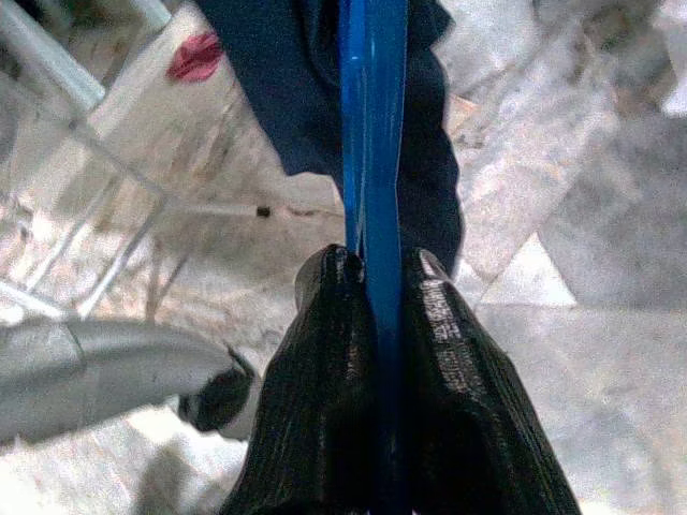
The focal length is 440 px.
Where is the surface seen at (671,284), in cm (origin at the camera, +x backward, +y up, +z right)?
(-72.1, -5.3, 54.7)

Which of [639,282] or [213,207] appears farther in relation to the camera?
[213,207]

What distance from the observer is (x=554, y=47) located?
1.020 m

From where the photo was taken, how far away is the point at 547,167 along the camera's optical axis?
2.890ft

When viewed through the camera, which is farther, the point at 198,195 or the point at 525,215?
the point at 198,195

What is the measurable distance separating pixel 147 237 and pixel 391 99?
1176mm

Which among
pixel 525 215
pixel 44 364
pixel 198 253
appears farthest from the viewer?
pixel 198 253

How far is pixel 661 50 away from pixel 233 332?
1.105 m

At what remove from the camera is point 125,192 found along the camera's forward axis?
1239 millimetres

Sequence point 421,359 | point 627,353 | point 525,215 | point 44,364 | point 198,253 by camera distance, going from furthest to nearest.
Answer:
point 198,253
point 525,215
point 627,353
point 44,364
point 421,359

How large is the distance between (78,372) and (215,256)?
0.685m

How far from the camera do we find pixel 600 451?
64.0cm

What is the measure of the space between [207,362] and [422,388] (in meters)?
0.469

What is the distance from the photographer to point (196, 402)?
1.546 feet

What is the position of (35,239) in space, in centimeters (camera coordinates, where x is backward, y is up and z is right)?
(-126.8, 4.0, -91.2)

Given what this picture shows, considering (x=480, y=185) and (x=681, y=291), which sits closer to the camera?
(x=681, y=291)

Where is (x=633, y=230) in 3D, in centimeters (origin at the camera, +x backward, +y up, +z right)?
(-78.1, 4.2, 52.5)

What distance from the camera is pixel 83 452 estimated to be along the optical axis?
3.007ft

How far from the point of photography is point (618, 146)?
2.827 feet

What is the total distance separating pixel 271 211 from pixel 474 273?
49.3 cm

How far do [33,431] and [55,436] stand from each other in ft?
0.074

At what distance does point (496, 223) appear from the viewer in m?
0.854

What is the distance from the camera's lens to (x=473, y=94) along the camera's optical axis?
3.341 feet
